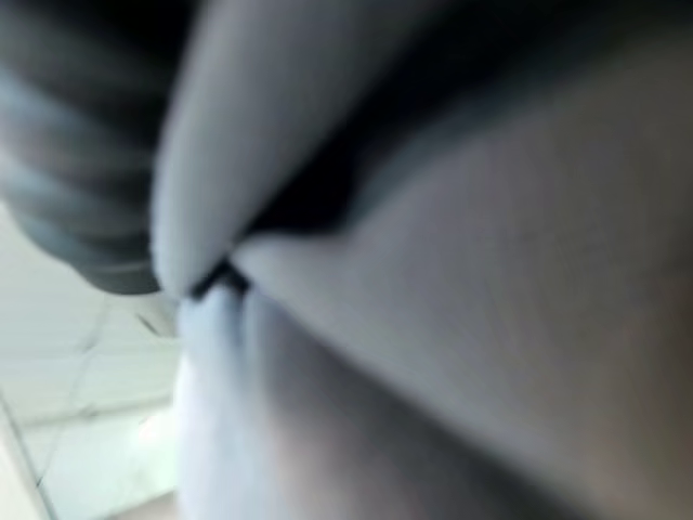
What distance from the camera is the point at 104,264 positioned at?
7.9cm

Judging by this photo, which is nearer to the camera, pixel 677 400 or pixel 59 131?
pixel 677 400

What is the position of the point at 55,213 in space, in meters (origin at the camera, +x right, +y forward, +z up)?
(-0.056, 0.070, 0.013)

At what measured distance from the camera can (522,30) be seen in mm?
42

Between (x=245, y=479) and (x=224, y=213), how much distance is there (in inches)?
1.87

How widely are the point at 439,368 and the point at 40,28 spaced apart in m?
0.07

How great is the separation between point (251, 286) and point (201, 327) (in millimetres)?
15

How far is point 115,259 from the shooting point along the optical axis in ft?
0.26

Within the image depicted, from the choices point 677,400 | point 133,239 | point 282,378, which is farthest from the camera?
point 133,239

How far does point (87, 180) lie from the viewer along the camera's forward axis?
0.07 meters

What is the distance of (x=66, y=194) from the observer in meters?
0.07

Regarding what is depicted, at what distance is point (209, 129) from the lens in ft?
0.17

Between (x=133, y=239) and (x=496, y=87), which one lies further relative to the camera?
(x=133, y=239)

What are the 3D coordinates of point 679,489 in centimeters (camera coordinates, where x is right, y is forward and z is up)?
(3.6, 3.4, -2.2)

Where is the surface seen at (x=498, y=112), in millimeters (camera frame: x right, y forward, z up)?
(21, 42, 20)

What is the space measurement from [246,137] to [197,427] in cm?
5.3

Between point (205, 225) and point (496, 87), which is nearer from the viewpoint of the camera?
point (496, 87)

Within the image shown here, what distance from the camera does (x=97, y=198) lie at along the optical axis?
0.07m

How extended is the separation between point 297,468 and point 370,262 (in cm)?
3.4

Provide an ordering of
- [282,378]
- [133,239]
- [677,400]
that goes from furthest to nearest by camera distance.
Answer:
[133,239] > [282,378] > [677,400]

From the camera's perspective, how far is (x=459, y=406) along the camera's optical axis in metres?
0.05

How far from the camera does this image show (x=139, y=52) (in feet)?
0.17

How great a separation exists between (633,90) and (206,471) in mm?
85
